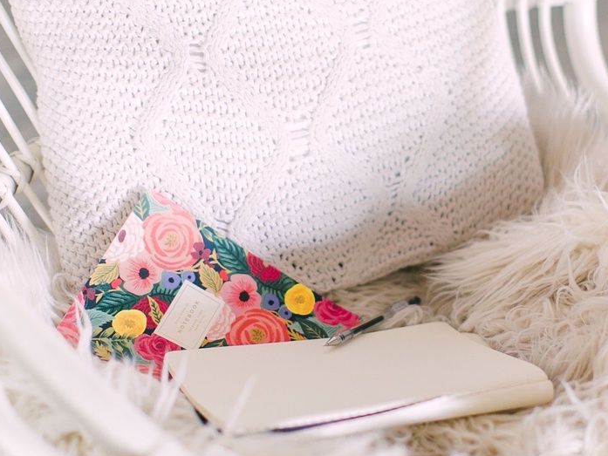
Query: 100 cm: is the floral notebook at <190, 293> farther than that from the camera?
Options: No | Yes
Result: No
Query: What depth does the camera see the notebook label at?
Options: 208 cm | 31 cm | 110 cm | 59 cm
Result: 59 cm
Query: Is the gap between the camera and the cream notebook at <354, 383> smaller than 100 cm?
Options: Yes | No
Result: Yes
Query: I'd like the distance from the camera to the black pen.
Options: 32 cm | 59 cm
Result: 59 cm
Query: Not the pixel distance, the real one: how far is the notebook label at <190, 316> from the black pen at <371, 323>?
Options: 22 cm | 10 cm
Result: 10 cm
